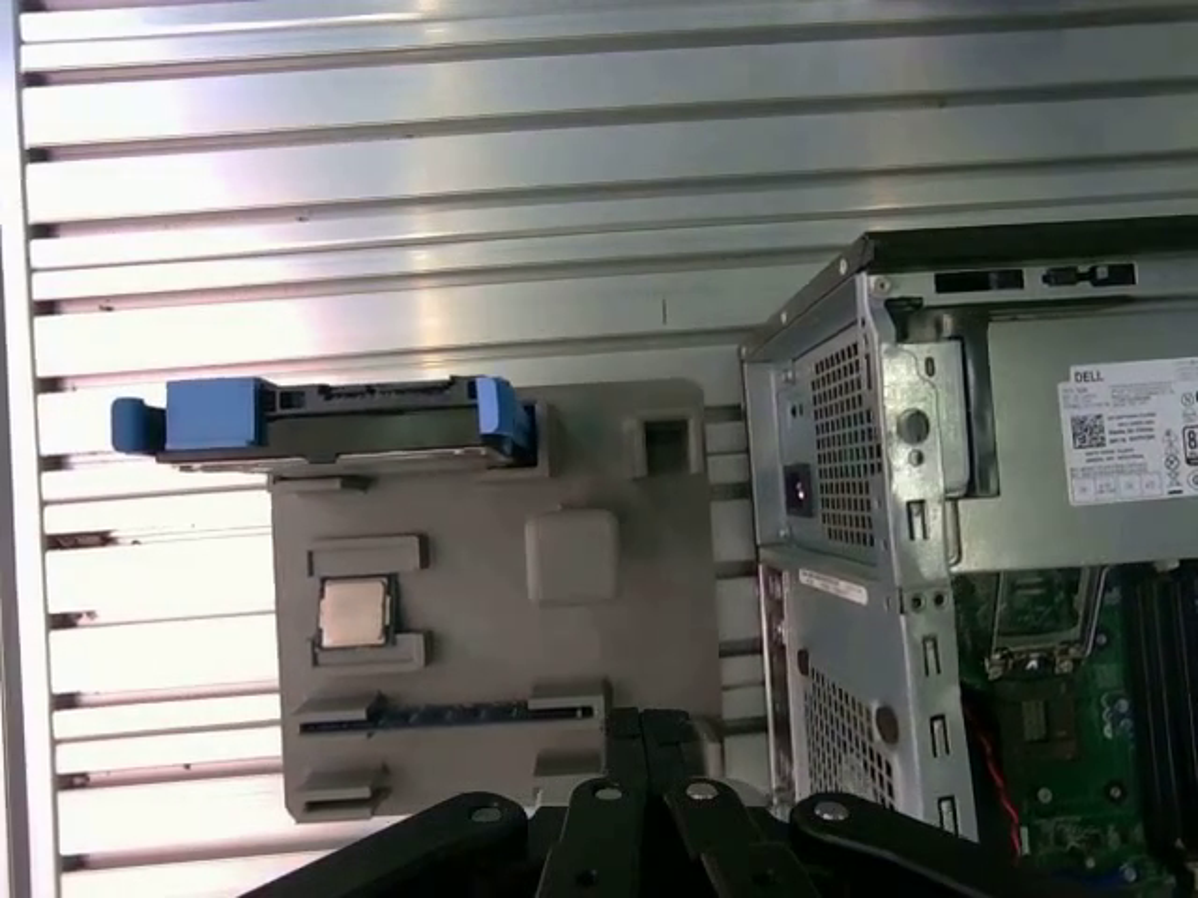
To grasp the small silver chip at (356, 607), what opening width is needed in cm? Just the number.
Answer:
3.3
